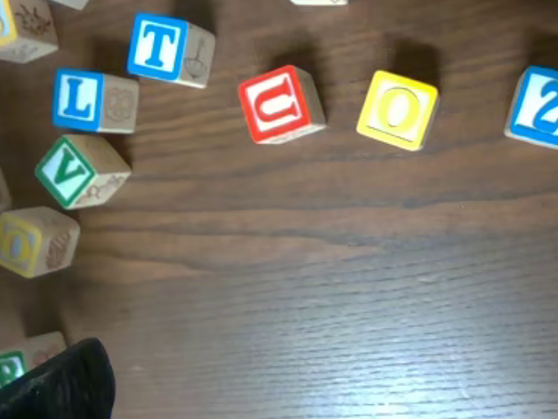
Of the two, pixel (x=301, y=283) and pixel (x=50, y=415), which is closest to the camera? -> Pixel (x=50, y=415).
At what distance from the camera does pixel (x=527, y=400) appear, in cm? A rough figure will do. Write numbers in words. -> Twenty-four centimetres.
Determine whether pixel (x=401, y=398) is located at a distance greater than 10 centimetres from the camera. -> Yes.
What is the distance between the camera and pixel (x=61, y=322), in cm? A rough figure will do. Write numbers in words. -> Thirty-three centimetres.
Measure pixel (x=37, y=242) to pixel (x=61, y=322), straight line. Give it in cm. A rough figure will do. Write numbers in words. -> Seven centimetres.
